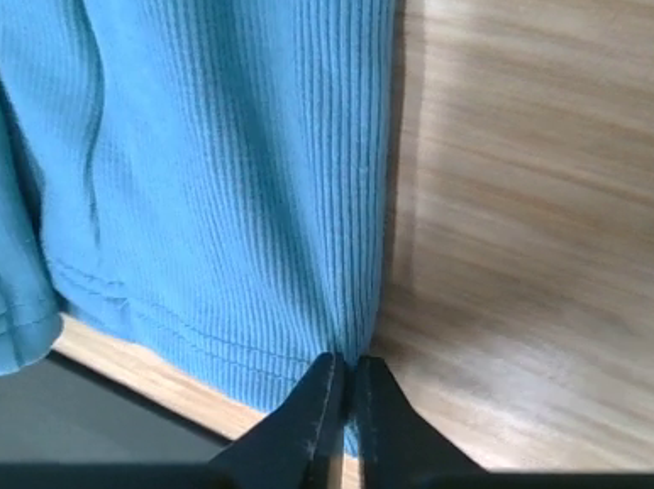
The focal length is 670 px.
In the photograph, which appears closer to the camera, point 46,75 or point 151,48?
point 151,48

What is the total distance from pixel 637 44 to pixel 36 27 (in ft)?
0.386

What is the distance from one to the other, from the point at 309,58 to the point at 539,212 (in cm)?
4.7

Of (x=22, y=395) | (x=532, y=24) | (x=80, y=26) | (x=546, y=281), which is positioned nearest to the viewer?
(x=532, y=24)

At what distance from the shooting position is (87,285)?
0.182 meters

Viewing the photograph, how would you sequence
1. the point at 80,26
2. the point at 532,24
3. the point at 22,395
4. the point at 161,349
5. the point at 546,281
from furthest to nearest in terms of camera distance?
the point at 22,395 > the point at 161,349 > the point at 80,26 > the point at 546,281 > the point at 532,24

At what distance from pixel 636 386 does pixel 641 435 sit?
0.013m

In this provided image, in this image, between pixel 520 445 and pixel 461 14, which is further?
pixel 520 445

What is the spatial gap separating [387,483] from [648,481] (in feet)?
0.141

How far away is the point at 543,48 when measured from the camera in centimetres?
9.9

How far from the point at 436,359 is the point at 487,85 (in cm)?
6.2

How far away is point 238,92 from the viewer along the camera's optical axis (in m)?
0.126

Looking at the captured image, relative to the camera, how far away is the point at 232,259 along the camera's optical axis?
0.463ft

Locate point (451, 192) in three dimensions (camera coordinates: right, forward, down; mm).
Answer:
(23, 120, -9)

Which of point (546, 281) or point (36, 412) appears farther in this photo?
point (36, 412)

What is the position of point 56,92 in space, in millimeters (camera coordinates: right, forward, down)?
(-59, 150, -33)

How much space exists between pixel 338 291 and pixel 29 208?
99 millimetres

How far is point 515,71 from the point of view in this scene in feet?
0.338

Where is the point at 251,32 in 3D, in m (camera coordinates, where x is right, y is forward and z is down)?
(-0.013, 0.121, -0.038)

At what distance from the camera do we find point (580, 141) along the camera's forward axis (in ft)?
0.339

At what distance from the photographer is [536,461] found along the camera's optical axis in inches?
5.64

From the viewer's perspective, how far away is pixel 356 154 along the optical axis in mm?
119

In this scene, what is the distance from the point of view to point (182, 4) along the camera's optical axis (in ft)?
0.390
